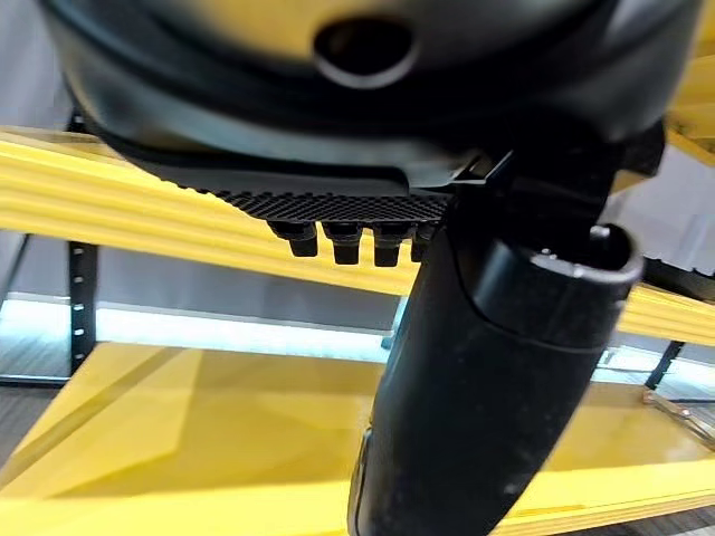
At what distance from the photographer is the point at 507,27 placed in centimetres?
4.3

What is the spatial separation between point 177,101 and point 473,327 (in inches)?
2.44

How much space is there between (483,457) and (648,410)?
1.107 metres

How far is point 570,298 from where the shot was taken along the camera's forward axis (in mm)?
61

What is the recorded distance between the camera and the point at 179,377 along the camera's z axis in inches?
21.89

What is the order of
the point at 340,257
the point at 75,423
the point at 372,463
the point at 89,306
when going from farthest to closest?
the point at 89,306, the point at 75,423, the point at 340,257, the point at 372,463

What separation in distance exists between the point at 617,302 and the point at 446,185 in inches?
1.55

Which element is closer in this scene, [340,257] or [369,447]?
[369,447]

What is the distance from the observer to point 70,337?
702 mm

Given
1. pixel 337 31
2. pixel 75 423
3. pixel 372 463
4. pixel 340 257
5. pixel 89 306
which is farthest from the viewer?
pixel 89 306

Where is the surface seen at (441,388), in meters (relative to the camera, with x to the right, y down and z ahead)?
(0.015, 0.023, 0.074)

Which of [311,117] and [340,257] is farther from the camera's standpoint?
[340,257]

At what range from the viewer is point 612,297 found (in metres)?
0.062

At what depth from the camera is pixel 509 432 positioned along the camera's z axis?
7.4cm

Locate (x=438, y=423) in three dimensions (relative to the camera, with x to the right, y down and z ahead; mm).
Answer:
(15, 32, 77)

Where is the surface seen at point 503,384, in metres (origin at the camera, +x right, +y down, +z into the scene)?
(0.027, 0.021, 0.070)

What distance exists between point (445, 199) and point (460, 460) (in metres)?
0.061

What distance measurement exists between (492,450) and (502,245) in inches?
1.87

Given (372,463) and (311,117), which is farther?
(372,463)

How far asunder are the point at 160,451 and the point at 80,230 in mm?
342

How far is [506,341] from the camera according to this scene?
0.219 ft

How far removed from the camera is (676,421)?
2.834 ft

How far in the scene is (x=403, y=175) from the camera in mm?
63
